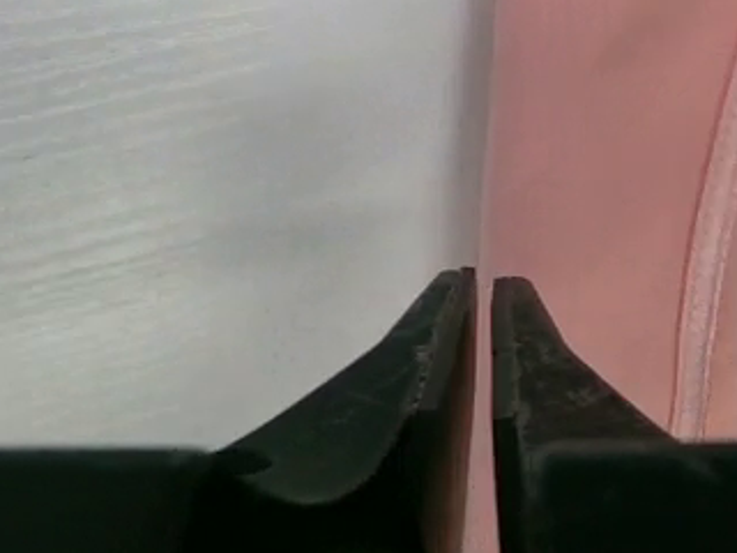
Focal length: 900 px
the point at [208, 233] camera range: 195 mm
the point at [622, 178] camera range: 190 mm
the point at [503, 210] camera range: 191 mm
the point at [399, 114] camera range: 186 mm
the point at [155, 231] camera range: 195 mm
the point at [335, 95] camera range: 184 mm
